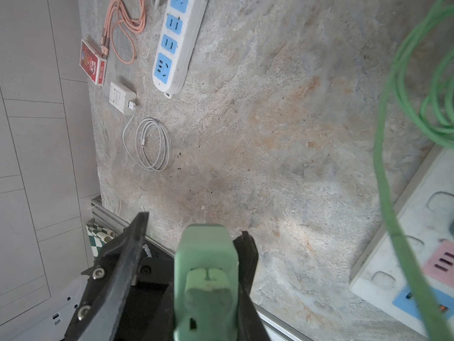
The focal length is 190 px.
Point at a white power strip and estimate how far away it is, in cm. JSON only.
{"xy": [183, 11], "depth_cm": 27.5}
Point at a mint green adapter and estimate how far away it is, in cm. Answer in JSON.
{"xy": [214, 321], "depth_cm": 6.3}
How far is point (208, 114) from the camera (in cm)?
32.0
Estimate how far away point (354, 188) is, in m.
0.219
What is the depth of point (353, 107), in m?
0.205
